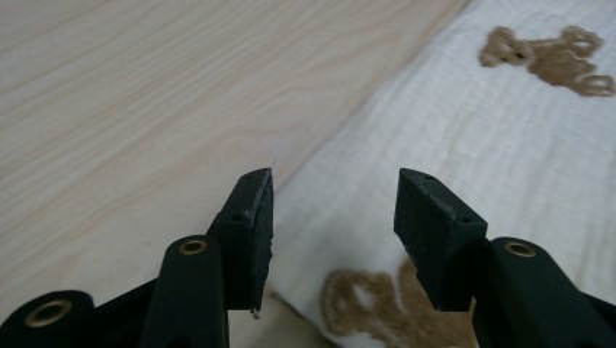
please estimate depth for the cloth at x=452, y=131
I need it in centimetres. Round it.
The camera is separated from the cloth at x=452, y=131 by 17 cm.
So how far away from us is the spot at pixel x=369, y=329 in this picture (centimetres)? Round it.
From where the picture was taken, the spot at pixel x=369, y=329 is about 12 cm away.
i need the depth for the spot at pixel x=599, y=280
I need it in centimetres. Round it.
The distance between the lens and the spot at pixel x=599, y=280 is 13 cm.
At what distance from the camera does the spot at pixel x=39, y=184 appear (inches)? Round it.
From where the picture was taken, the spot at pixel x=39, y=184 is about 6 in away.
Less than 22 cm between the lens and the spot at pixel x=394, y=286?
Yes
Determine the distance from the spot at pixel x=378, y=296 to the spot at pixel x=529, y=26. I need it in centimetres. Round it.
Measured in 3D, the distance from the spot at pixel x=378, y=296 to the spot at pixel x=529, y=26 is 21 cm.
